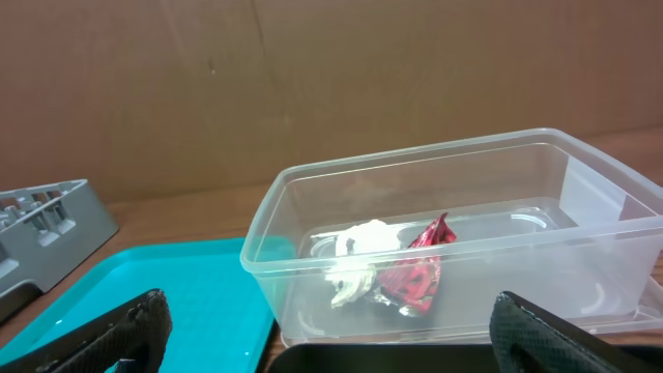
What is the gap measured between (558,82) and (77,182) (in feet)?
2.640

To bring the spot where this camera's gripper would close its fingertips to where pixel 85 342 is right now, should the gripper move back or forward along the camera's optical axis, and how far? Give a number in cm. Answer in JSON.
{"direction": "back", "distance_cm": 3.0}

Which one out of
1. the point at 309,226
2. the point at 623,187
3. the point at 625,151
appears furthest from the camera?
the point at 625,151

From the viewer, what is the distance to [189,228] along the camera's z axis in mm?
556

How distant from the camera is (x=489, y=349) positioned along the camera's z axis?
0.217 meters

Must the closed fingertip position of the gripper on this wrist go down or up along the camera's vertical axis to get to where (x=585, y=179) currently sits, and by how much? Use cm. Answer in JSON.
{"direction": "up", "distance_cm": 4.0}

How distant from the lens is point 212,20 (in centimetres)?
53.0

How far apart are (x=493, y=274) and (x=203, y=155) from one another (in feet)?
1.822

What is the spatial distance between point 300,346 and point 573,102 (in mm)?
565

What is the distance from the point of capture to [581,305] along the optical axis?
10.16 inches

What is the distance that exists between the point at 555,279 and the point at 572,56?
425 millimetres

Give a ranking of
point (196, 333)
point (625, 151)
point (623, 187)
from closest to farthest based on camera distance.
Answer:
point (623, 187)
point (196, 333)
point (625, 151)

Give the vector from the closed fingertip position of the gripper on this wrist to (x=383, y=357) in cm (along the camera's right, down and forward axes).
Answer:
(4.0, 9.0, 14.7)

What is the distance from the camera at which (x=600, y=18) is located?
480 mm

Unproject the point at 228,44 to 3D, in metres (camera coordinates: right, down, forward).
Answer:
(-0.163, -0.229, 0.545)

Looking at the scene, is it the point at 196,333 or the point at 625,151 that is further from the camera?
the point at 625,151

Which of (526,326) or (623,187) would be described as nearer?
(526,326)

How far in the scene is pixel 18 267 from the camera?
44.1cm

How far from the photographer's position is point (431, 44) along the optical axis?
0.516m

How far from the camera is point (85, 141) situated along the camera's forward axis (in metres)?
0.661

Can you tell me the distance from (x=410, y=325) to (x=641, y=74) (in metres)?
0.553

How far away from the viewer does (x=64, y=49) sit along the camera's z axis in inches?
22.68

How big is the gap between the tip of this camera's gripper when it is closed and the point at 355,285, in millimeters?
166

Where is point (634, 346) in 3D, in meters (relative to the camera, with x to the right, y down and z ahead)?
(0.187, 0.099, 0.204)

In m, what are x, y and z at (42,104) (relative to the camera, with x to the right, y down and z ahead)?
(-0.542, -0.154, 0.632)

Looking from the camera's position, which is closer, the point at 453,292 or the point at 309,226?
the point at 453,292

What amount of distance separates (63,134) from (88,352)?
0.774 meters
